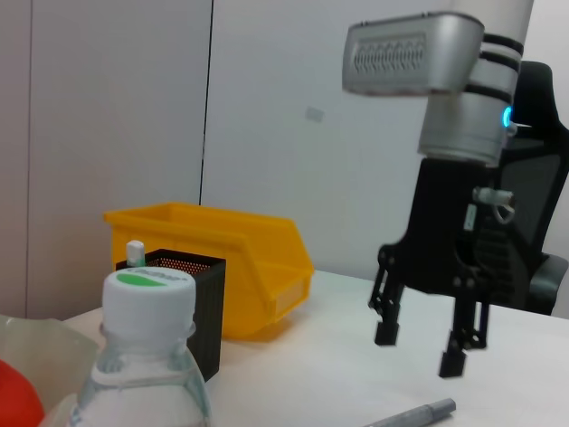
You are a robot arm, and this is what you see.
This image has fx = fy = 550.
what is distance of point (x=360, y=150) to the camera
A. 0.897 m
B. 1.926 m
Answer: A. 0.897 m
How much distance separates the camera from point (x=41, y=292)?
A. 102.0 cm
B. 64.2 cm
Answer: B. 64.2 cm
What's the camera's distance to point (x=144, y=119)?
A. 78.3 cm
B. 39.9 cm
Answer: A. 78.3 cm
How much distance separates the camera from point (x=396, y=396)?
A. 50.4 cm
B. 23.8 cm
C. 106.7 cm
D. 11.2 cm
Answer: A. 50.4 cm
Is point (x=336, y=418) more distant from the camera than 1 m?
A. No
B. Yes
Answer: A. No
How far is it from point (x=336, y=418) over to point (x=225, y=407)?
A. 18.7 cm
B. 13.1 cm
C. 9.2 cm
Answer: C. 9.2 cm
